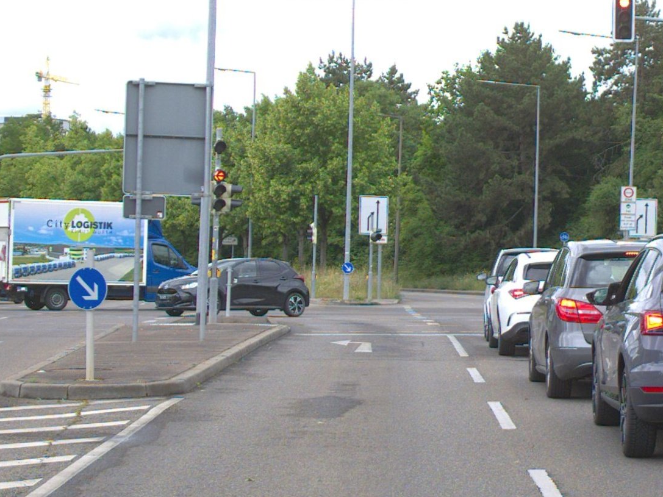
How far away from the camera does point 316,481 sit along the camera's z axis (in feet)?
42.9

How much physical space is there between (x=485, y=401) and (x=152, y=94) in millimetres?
11307

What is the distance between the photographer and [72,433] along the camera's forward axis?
1627 cm

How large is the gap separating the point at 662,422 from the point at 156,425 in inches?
195

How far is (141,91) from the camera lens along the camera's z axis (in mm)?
29667

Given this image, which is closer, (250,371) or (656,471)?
(656,471)

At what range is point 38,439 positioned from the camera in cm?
1582

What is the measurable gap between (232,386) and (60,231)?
41.3 meters

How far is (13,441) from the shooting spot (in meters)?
15.5

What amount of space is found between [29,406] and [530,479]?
6971 mm

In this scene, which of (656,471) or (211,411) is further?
(211,411)

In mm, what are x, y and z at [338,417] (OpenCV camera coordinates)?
(57, 1437, 17884)

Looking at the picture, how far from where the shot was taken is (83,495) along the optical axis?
12.3 metres

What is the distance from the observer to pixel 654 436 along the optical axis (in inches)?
548

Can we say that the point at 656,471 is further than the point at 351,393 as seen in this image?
No

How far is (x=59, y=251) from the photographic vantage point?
6278 centimetres

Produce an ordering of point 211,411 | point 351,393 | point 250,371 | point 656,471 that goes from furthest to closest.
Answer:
point 250,371
point 351,393
point 211,411
point 656,471

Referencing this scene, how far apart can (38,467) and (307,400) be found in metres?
6.57

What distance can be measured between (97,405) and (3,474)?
229 inches

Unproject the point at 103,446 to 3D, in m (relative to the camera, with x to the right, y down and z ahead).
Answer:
(-1.66, 1.43, 15.31)

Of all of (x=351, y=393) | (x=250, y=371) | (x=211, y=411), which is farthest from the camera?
(x=250, y=371)

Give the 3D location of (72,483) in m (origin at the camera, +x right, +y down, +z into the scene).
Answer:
(-1.59, 1.43, 12.92)

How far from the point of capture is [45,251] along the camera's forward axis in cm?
6265
